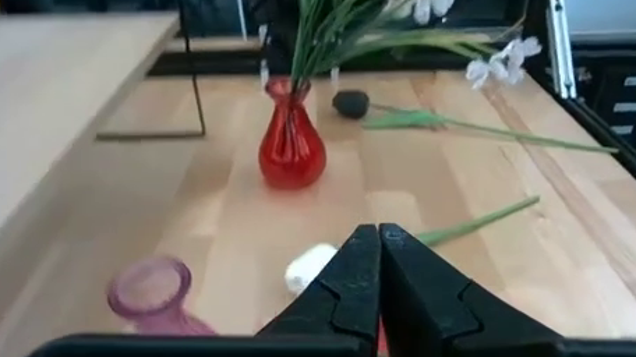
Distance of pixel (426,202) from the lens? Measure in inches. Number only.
17.3
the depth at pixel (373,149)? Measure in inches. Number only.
20.4
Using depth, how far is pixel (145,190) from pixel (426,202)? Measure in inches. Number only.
11.1
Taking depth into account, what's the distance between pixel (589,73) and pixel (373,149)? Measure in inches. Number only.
17.2
